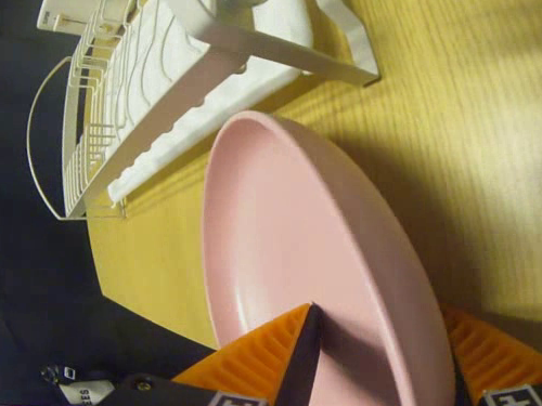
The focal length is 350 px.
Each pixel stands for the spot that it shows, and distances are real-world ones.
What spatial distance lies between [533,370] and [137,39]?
0.482m

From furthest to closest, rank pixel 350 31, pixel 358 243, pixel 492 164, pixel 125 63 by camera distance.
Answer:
pixel 125 63 > pixel 350 31 > pixel 492 164 > pixel 358 243

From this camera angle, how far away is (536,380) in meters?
0.065

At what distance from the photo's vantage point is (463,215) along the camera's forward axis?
0.381 feet

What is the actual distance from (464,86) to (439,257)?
77 millimetres

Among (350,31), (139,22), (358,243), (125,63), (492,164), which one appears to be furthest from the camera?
(125,63)

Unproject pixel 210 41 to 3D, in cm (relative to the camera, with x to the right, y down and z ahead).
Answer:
(-2.0, -5.2, 9.3)

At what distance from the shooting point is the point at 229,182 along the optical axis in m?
0.195

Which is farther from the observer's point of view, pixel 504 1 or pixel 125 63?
pixel 125 63

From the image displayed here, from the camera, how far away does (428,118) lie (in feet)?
0.408

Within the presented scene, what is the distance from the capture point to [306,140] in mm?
107

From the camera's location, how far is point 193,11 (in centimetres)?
8.5

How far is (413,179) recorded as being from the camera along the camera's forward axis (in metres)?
0.132

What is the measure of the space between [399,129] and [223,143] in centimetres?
8.5

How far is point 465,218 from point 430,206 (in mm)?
15

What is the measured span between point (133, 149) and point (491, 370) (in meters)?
0.186

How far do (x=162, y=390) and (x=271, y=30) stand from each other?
8.07 inches

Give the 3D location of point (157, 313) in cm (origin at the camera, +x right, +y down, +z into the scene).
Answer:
(-13.5, 14.2, 37.4)

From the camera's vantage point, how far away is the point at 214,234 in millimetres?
218

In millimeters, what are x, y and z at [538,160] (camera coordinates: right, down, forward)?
(88, -15, 93)

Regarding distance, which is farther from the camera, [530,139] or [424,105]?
[424,105]

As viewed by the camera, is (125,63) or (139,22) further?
(125,63)

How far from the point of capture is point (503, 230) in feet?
0.343
